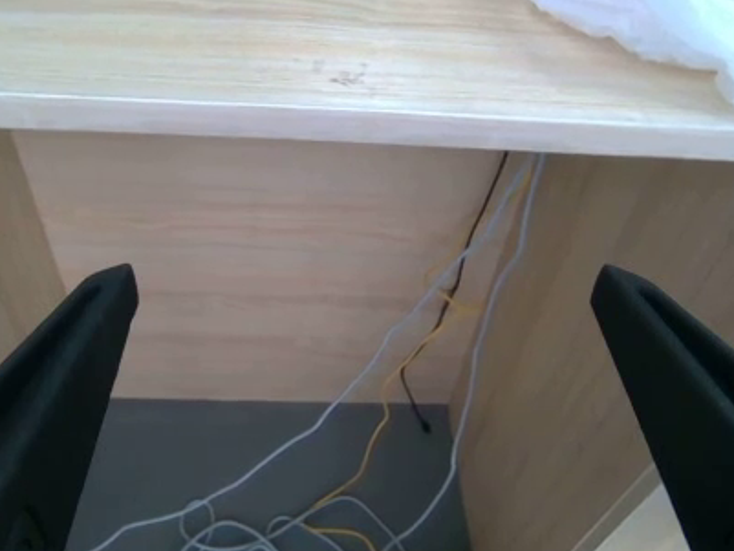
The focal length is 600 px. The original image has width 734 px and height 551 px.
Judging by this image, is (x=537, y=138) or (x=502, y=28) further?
(x=502, y=28)

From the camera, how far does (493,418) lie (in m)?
1.03

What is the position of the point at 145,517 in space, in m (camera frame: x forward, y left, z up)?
(1.070, 0.412, -0.450)

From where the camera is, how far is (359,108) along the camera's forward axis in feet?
1.00

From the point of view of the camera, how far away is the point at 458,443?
3.976 ft

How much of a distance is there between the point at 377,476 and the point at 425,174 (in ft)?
2.00

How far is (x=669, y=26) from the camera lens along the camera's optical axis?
1.097 feet

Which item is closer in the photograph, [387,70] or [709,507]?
[709,507]

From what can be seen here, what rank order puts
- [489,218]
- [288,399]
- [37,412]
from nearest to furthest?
[37,412] → [489,218] → [288,399]

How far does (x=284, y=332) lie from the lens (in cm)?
113.2

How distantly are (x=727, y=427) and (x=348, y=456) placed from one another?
1160mm

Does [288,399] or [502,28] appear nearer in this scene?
[502,28]

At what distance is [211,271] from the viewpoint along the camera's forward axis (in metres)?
1.02

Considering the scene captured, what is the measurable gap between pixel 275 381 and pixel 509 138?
995 mm

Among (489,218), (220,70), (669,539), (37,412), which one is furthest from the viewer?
(489,218)

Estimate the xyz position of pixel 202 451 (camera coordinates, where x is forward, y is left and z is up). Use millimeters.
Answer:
(1164, 329, -352)

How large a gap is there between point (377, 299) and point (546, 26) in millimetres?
716

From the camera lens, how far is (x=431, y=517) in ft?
3.75

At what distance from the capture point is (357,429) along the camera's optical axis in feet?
4.06

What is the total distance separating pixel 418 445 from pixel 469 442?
12.2 centimetres

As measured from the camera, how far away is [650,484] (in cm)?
60.8

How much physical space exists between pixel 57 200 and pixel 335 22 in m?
0.69

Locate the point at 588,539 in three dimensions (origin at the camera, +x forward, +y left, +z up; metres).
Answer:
(0.717, -0.261, -0.313)
